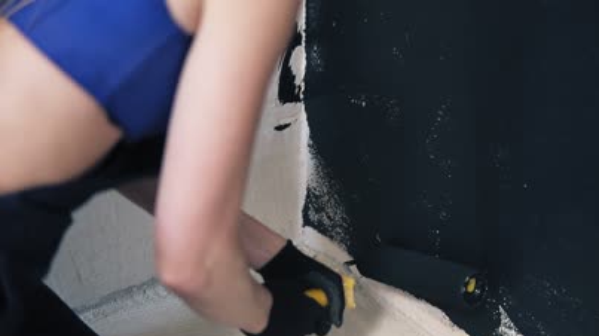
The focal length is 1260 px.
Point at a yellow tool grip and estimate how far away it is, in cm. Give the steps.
Pixel: (347, 292)
Opposite edges: (308, 296), (354, 292)
Size in the image = sqrt((354 - 308)^2 + (296 - 292)^2) = 46 px
Actual size: about 7.2 cm
Distance from the camera = focal length * actual size / size in the image = 1260 * 7.2 / 46 = 197.2 cm
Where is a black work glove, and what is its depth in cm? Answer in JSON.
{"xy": [290, 317], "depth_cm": 183.8}
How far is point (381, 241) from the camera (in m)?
2.22
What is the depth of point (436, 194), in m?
2.08
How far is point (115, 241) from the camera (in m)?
2.17
